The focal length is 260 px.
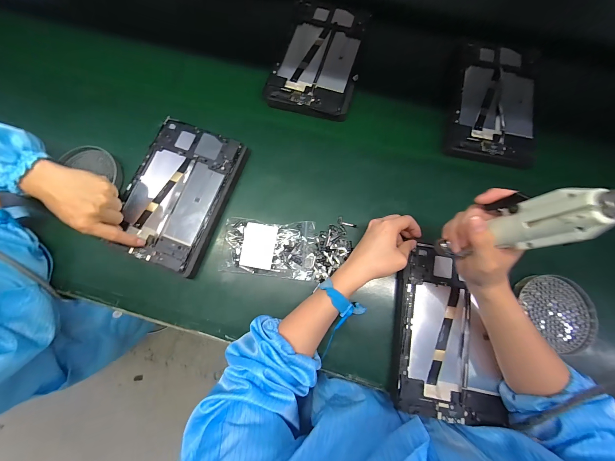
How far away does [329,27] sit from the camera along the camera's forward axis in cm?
51.4

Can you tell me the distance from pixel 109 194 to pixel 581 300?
714 mm

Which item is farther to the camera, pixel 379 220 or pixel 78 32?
pixel 78 32

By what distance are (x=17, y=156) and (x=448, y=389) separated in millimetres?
644

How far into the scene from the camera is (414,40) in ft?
1.72

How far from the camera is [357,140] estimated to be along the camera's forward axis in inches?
20.15

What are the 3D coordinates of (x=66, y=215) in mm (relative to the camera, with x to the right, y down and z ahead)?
(-320, -20, 345)

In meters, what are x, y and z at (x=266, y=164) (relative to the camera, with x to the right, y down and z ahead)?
(-0.076, -0.122, 0.477)

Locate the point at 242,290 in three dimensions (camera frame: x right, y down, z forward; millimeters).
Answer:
(-103, 96, 416)

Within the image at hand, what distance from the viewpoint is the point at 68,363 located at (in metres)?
0.57

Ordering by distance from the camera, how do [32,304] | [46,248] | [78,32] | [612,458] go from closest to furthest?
[612,458] → [32,304] → [46,248] → [78,32]

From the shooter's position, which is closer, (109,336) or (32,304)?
(32,304)

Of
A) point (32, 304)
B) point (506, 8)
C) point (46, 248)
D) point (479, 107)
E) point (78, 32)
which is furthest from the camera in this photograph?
point (78, 32)

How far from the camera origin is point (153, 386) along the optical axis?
106.4cm

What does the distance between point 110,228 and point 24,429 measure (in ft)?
4.40

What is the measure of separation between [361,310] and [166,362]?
1035 millimetres

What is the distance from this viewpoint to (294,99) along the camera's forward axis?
0.48 meters

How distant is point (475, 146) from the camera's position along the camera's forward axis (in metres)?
0.46

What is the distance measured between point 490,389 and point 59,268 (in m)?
0.71

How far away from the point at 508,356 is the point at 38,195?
644mm

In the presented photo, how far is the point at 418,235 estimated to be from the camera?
15.89 inches

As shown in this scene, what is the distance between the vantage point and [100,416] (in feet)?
3.40

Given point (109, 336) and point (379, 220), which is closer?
point (379, 220)
